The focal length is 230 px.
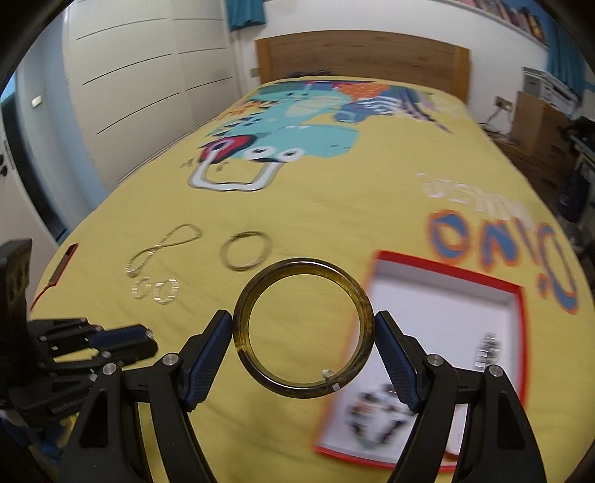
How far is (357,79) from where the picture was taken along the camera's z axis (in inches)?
41.35

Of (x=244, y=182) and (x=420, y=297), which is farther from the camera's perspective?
(x=244, y=182)

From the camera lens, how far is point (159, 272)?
1.003 ft

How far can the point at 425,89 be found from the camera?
92.9cm

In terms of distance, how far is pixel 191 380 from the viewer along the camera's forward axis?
0.06 metres

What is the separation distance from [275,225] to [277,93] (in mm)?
1193

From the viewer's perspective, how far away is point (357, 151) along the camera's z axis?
1.633ft

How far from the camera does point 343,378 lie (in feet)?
0.32

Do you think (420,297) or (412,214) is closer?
(420,297)

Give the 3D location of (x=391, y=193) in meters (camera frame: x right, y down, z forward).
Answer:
(0.153, -0.103, 0.365)

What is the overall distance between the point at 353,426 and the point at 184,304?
0.24 m

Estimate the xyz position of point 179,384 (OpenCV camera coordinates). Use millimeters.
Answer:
(-43, 45, 61)

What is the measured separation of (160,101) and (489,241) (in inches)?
61.49

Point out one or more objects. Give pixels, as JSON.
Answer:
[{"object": "dark amber bangle", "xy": [302, 328]}]

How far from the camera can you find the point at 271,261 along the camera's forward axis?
294mm

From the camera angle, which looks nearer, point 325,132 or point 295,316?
point 295,316

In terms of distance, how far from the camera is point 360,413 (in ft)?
0.54

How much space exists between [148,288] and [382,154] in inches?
21.41
